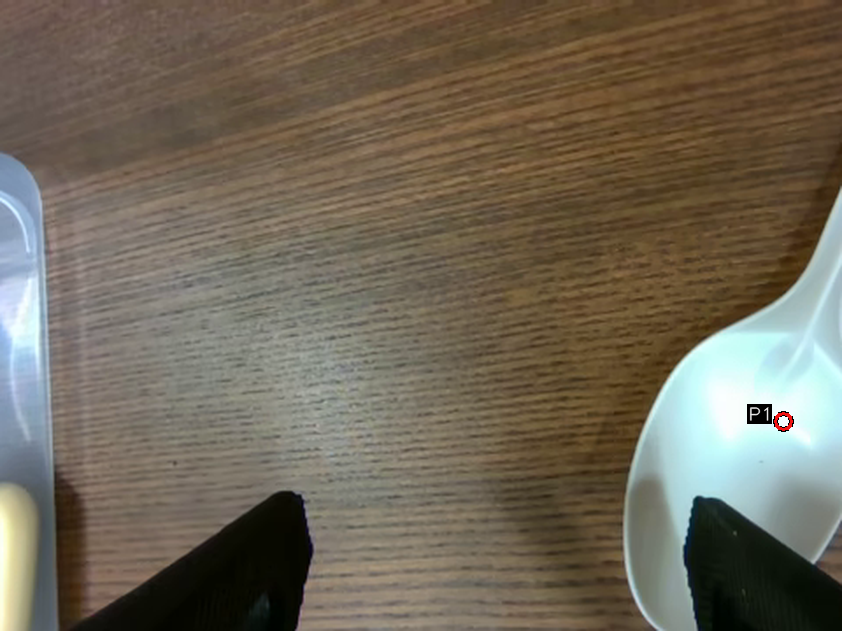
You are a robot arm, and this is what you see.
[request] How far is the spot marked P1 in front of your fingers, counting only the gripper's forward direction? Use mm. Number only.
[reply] 18
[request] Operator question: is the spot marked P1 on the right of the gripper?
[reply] Yes.
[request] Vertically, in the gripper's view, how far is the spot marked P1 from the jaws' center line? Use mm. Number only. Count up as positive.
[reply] +7
